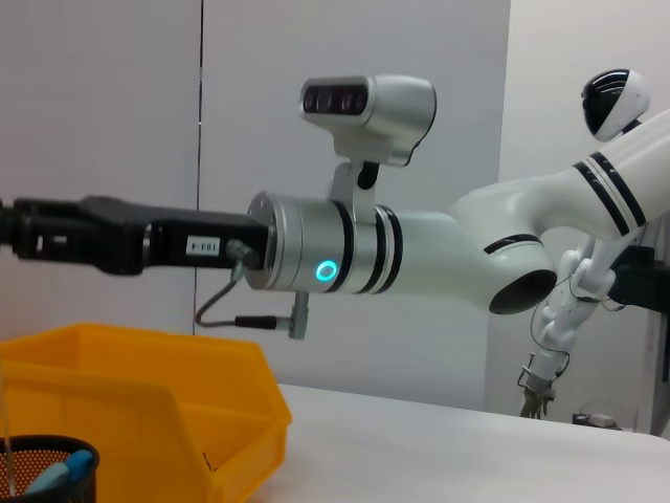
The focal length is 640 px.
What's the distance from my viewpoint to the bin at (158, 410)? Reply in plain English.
Looking through the camera, the bin at (158, 410) is about 42.5 centimetres away.
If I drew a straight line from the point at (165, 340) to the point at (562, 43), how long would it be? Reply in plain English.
The point at (562, 43) lies at a distance from the point at (165, 340) of about 220.3 centimetres.
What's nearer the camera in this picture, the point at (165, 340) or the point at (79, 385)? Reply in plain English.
Looking at the point at (165, 340) and the point at (79, 385), the camera sits closer to the point at (79, 385).
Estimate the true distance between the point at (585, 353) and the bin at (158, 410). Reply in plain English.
Between the point at (585, 353) and the bin at (158, 410), the distance is 217.7 centimetres.
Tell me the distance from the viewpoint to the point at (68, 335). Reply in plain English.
From where the picture was taken, the point at (68, 335) is about 57.6 centimetres away.
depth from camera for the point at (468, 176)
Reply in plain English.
The point at (468, 176) appears at a camera distance of 81.7 centimetres.
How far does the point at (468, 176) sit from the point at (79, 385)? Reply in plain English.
Taking depth into account, the point at (79, 385) and the point at (468, 176) are 54.7 centimetres apart.
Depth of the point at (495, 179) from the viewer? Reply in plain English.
From the lens, the point at (495, 179) is about 81.2 centimetres away.
